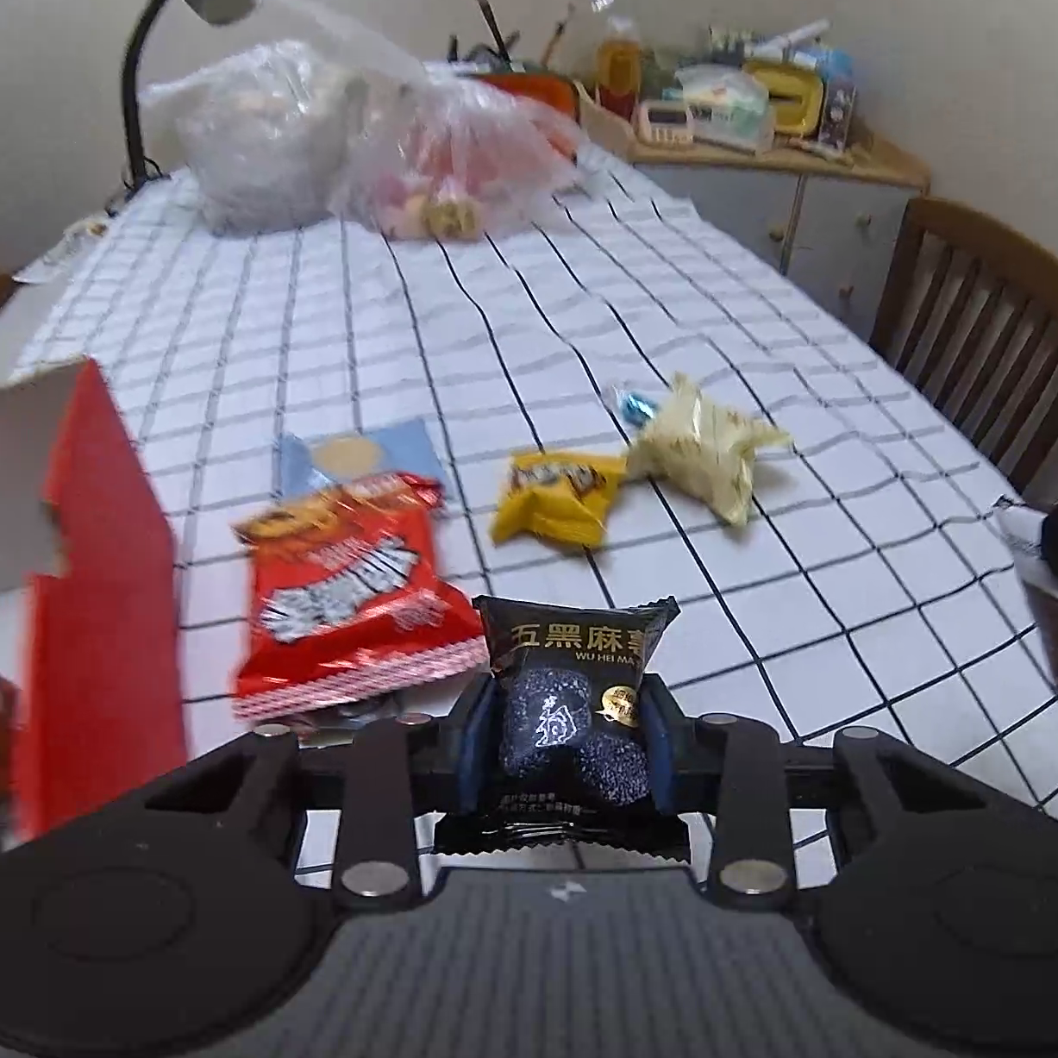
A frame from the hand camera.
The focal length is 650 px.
Query: Going by the picture, should the red shiny snack bag at pixel x=354, y=615 be shifted right or left to make it less off-centre?
Result: right
Query: Because of the red shiny snack bag at pixel x=354, y=615, which side of the frame is the safe lane, left or right?
Result: right
